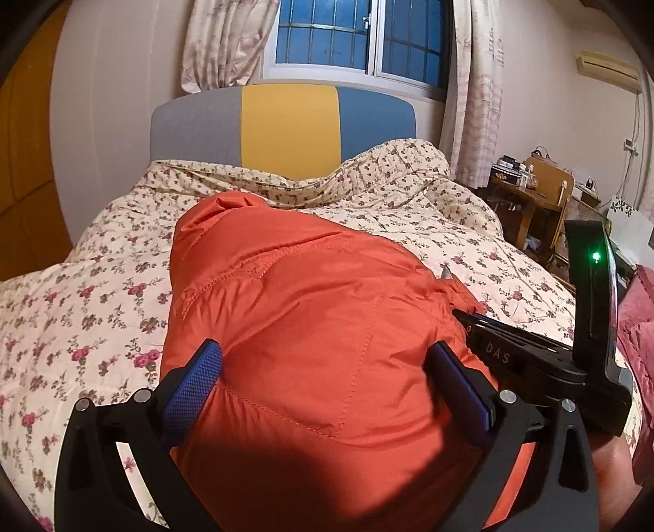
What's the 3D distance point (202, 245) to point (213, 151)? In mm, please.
Somewhere around 846 mm.

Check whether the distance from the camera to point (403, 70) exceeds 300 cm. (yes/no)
no

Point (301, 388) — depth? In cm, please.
8.9 cm from the camera.

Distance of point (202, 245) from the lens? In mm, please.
Looks like 145 mm.

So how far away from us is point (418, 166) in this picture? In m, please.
Point (418, 166) sits about 0.936 m away.

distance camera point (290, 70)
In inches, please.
Its depth is about 37.9 in.

